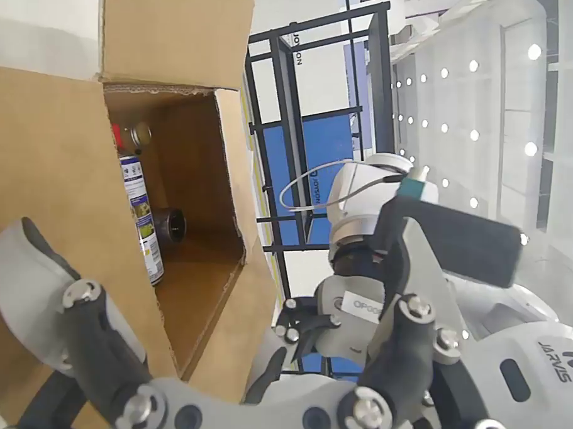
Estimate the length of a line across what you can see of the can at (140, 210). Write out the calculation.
Physical span ≈ 15.4 cm
Edges: (128, 155), (157, 282)
Span in pixels = sqrt((157 - 128)^2 + (282 - 155)^2) = 130 px
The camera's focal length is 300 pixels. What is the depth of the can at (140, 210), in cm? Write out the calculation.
Depth = focal length * physical span / span in pixels = 300 * 15.4 / 130 = 35.5 cm
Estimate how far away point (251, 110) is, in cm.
322.2
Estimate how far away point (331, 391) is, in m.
0.061
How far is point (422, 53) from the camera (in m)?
5.613
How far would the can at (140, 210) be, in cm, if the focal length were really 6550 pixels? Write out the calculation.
Depth = focal length * physical span / span in pixels = 6550 * 15.4 / 130 = 775.9 cm
